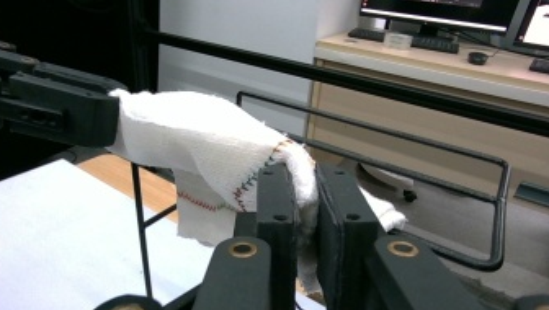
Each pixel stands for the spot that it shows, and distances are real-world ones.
> Based on this photo, what's the distance between point (142, 119) and point (535, 15)? Reply in plain English.
The Euclidean distance from point (142, 119) to point (535, 15) measures 1.601 m.
> At what distance from the camera does point (82, 108) appear? Reply in plain English.
The camera depth at point (82, 108) is 0.140 m.
> Which is nearer to the camera, would you say: point (428, 273) or point (111, 167)? Reply in plain English.
Between point (428, 273) and point (111, 167), the one that comes first in depth is point (428, 273).
> How far is point (79, 191) from me, looking through this camera? Reply in plain English.
The depth of point (79, 191) is 0.587 m.
